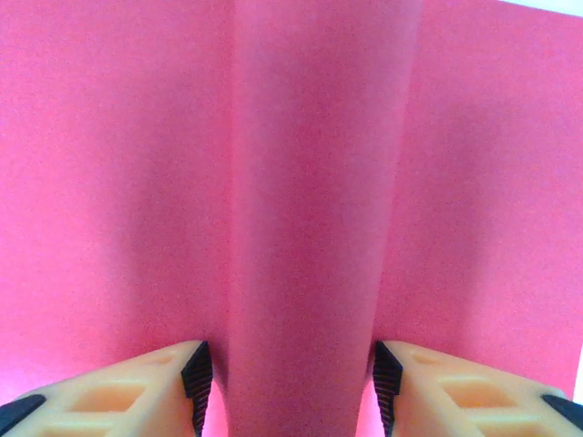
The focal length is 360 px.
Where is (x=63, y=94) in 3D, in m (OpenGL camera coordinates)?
(-0.045, 0.026, -0.070)

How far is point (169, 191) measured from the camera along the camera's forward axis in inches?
3.01

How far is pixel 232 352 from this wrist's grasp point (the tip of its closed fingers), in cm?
2.0

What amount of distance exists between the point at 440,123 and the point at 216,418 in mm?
89

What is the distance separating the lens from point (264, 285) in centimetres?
6.9

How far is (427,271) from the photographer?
0.083 meters

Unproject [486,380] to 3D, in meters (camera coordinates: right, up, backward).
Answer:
(0.038, -0.031, -0.069)

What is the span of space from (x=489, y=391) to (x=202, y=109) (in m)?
0.078

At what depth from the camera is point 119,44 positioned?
0.068 meters

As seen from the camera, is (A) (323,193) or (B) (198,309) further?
(B) (198,309)

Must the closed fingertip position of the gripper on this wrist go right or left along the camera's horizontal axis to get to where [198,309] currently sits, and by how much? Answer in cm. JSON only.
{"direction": "left", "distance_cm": 2.2}

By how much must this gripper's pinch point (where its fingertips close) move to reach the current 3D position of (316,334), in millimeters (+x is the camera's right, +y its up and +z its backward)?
(4, 13, 23)

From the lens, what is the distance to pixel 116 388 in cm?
7.0

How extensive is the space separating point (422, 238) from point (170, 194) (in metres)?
0.056

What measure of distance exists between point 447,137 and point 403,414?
0.059 m

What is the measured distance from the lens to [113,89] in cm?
7.0

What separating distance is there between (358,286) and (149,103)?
55 mm

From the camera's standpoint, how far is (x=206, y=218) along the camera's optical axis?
0.077 m

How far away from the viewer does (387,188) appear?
68mm

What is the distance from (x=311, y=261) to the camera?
0.066 meters

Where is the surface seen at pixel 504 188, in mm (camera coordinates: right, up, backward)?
(48, 8, -81)
